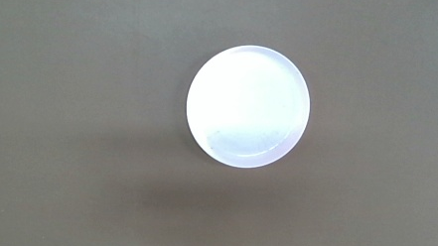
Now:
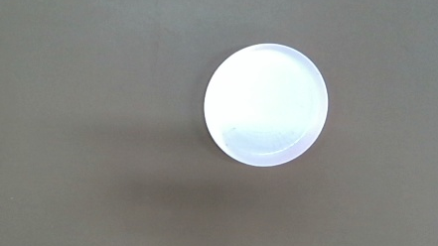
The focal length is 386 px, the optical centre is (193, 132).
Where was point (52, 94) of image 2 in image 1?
[36, 106]
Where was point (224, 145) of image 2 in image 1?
[209, 148]
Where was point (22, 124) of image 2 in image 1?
[8, 137]
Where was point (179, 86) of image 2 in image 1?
[161, 92]
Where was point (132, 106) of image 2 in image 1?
[116, 114]
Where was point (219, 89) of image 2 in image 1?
[200, 93]
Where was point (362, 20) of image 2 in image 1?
[339, 17]
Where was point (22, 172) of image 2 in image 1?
[11, 184]
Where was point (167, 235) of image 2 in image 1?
[158, 241]
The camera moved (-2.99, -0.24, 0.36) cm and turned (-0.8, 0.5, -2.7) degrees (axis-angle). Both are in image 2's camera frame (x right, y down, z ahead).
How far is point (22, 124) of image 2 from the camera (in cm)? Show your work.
In image 1: (8, 137)
Lens distortion: small
Without the rotation = (8, 137) rotated by (0.8, -0.5, 2.7) degrees = (4, 123)
Shift in x = 4 - 22 = -18 px
Pixels from centre = 4 - 193 = -189 px
Depth = (focal length * move right - pixels from centre * move ahead) / shift = (386 * (-2.99) - (-189) * 0.36) / (-18) = (-1154.14 - (-68.04)) / (-18) = -1086.1 / (-18) = 60.3 cm
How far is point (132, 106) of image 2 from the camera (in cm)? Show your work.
In image 1: (116, 114)
Lens distortion: small
Without the rotation = (116, 114) rotated by (0.8, -0.5, 2.7) degrees = (113, 105)
Shift in x = 113 - 132 = -19 px
Pixels from centre = 113 - 193 = -80 px
Depth = (focal length * move right - pixels from centre * move ahead) / shift = (386 * (-2.99) - (-80) * 0.36) / (-19) = (-1154.14 - (-28.8)) / (-19) = -1125.34 / (-19) = 59.2 cm
